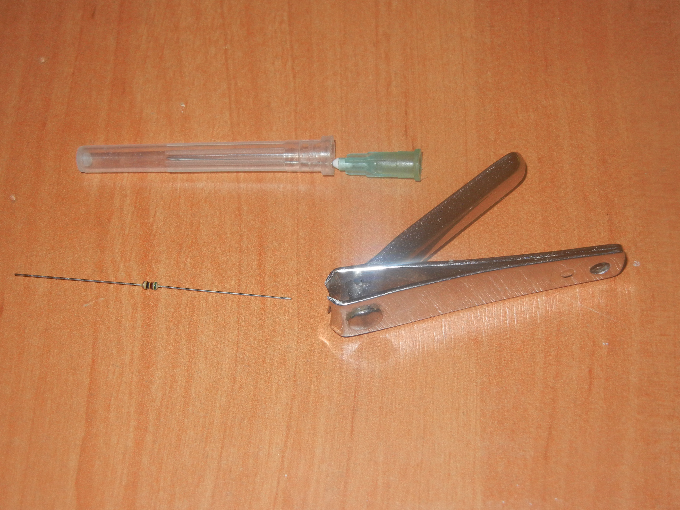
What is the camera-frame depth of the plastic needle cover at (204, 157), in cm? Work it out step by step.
Edge pixels: (76, 154), (335, 154)
Real span parallel to the image plane ≈ 5.9 cm
Span in pixels = 335 - 76 = 259 px
Focal length ≈ 1160 px
Distance from the camera = focal length * real span / span in pixels = 1160 * 5.9 / 259 = 26.4 cm
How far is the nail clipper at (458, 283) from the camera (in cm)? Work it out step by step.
Edge pixels: (328, 312), (621, 246)
Real span parallel to the image plane ≈ 6.4 cm
Span in pixels = sqrt((621 - 328)^2 + (312 - 246)^2) = 300 px
Distance from the camera = focal length * real span / span in pixels = 1160 * 6.4 / 300 = 24.7 cm
